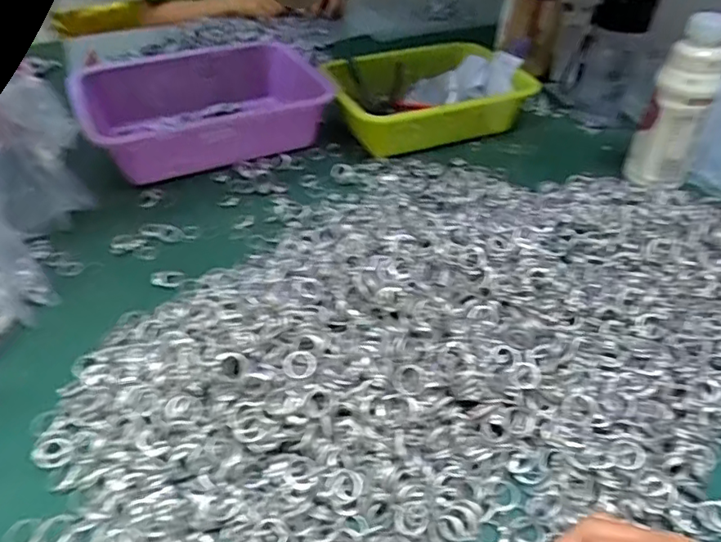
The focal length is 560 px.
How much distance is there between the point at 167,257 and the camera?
0.571m

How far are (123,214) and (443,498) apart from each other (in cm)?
46.3

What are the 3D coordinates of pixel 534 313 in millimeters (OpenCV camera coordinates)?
(140, 35, 448)

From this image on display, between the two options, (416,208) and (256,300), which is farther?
(416,208)

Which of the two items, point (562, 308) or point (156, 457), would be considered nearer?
point (156, 457)

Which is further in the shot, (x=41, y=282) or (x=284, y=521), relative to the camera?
(x=41, y=282)

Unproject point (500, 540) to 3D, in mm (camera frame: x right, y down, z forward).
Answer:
(91, 174, 360)

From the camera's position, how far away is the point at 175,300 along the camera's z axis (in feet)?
1.697

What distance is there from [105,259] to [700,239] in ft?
1.954

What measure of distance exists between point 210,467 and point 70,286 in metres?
0.264

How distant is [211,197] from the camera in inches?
26.08

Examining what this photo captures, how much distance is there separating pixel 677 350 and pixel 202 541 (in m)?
0.392

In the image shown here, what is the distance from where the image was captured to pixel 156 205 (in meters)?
0.644

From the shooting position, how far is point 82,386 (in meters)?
0.437

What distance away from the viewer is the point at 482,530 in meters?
0.364

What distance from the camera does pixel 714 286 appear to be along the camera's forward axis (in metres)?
0.510

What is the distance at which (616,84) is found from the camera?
31.22 inches

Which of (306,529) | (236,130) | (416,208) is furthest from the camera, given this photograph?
(236,130)

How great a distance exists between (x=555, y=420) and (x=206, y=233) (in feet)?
1.304

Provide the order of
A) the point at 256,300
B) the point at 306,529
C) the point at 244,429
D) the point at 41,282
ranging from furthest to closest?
1. the point at 41,282
2. the point at 256,300
3. the point at 244,429
4. the point at 306,529

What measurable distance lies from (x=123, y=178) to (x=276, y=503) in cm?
44.9

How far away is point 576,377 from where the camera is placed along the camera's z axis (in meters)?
0.427

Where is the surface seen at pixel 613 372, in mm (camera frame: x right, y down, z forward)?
(199, 80, 439)
